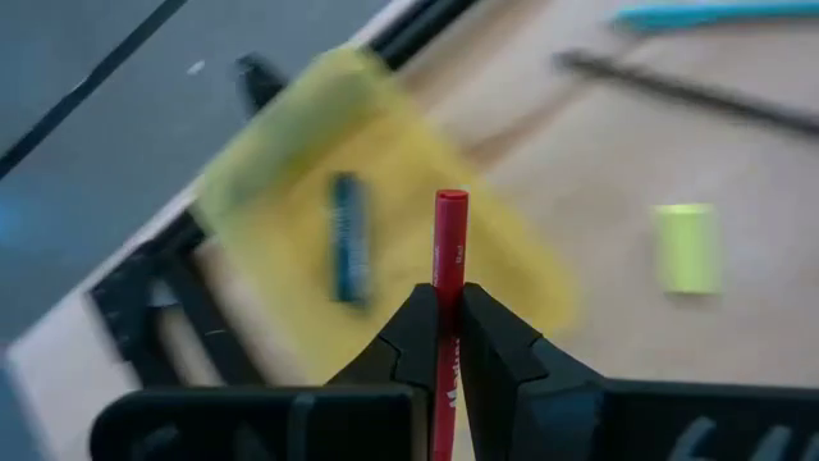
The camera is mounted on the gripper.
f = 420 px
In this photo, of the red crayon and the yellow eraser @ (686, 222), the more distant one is the yellow eraser.
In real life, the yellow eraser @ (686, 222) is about 49mm long.
